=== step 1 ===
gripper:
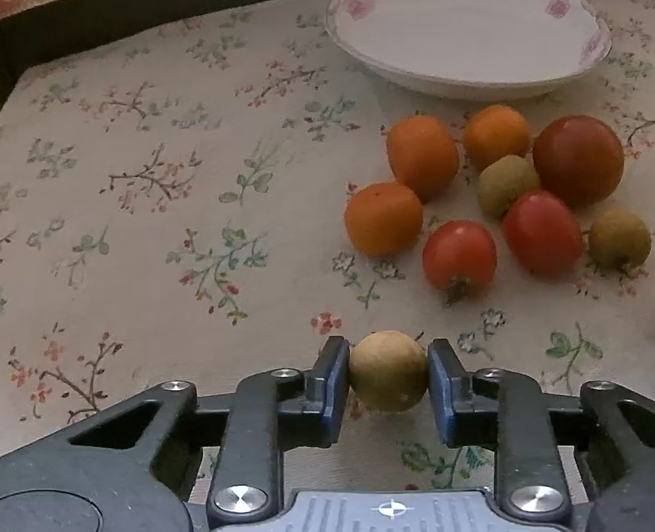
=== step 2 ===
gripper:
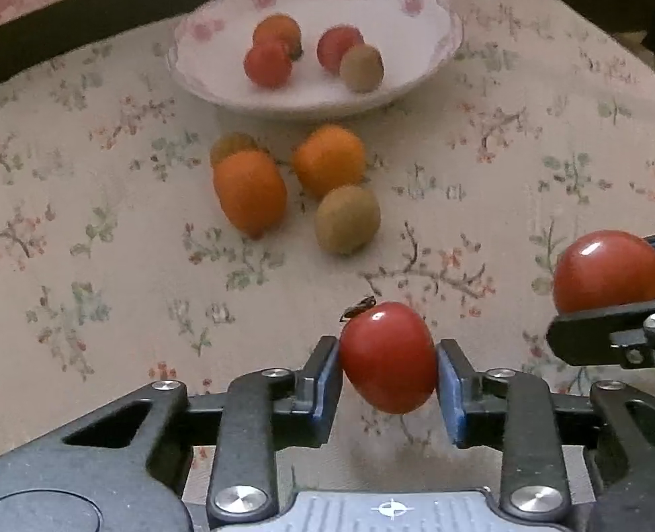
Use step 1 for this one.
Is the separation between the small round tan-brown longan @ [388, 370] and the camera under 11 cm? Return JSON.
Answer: {"answer": false}
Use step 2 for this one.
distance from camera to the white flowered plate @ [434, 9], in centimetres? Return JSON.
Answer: {"answer_cm": 29.7}
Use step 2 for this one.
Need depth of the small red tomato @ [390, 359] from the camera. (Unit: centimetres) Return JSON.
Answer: {"answer_cm": 14.0}
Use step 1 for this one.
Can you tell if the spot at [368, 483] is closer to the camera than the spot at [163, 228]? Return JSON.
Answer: {"answer": true}
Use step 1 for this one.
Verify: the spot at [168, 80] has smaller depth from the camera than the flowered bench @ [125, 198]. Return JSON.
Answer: {"answer": false}
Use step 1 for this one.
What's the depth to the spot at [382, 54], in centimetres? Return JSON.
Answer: {"answer_cm": 29.6}
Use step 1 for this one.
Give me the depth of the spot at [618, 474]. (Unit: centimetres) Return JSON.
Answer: {"answer_cm": 6.4}
